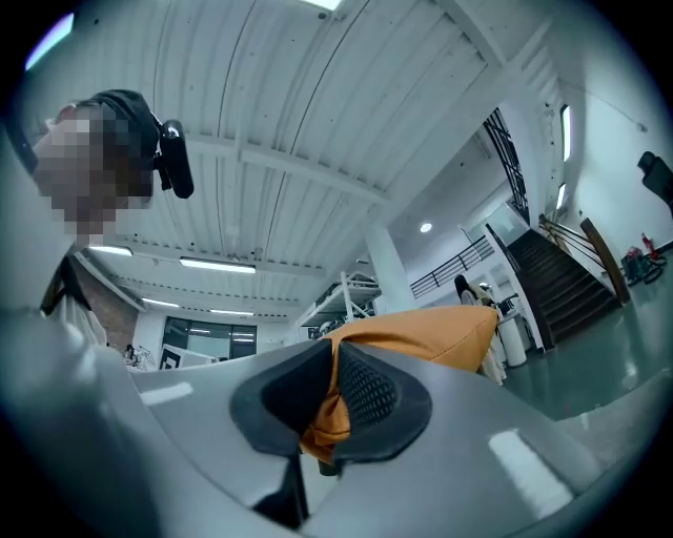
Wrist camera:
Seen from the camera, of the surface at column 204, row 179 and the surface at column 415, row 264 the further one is the surface at column 415, row 264.
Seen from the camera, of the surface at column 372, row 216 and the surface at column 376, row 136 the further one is the surface at column 372, row 216.
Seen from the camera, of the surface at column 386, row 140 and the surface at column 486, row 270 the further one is the surface at column 486, row 270.
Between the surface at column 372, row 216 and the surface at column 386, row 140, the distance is 3.1 feet.
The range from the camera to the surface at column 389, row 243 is 6.4 feet.
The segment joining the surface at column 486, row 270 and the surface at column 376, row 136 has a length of 20.4 feet.
